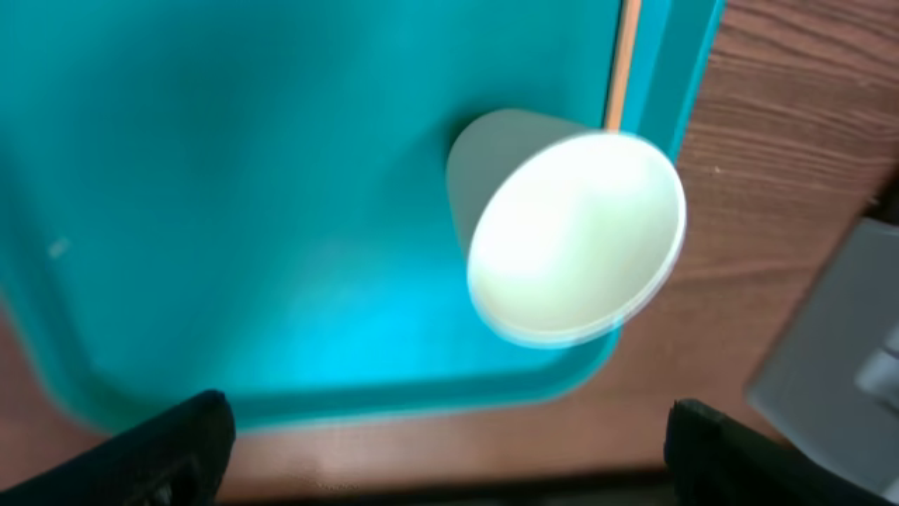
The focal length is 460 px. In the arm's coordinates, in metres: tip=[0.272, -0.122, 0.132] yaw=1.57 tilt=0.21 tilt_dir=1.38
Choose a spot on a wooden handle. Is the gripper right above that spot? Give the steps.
Wooden handle: pixel (620, 96)
Spot straight below the gripper: (390, 186)
Offset right in the picture ≈ 0.109 m
Offset up in the picture ≈ 0.040 m
Picture right, in the arm's axes = (cos(yaw), sin(yaw)) = (cos(1.57), sin(1.57)) = (0.001, 1.000)
Picture up, in the arm's axes = (-sin(yaw), cos(yaw)) = (-1.000, 0.001)
Move = offset right × picture right + offset up × picture up = 0.109 × (0.001, 1.000) + 0.040 × (-1.000, 0.001) = (-0.040, 0.109) m
Target = tip + move = (0.272, -0.122) + (-0.040, 0.109) = (0.232, -0.013) m
Length of the move = √((-0.040)² + 0.109²) = 0.116 m
Lined up (within 0.02 m)? 0.116 ≥ 0.02, so no
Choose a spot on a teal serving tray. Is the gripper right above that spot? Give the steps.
Teal serving tray: pixel (232, 255)
Spot straight below the gripper: (390, 186)
Offset right in the picture ≈ -0.076 m
Offset up in the picture ≈ -0.030 m
Picture right, in the arm's axes = (cos(yaw), sin(yaw)) = (cos(1.57), sin(1.57)) = (0.001, 1.000)
Picture up, in the arm's axes = (-sin(yaw), cos(yaw)) = (-1.000, 0.001)
Move = offset right × picture right + offset up × picture up = -0.076 × (0.001, 1.000) + (-0.030) × (-1.000, 0.001) = (0.030, -0.076) m
Target = tip + move = (0.272, -0.122) + (0.030, -0.076) = (0.302, -0.198) m
Length of the move = √(0.030² + (-0.076)²) = 0.082 m
Lined up (within 0.02 m)? 0.082 ≥ 0.02, so no
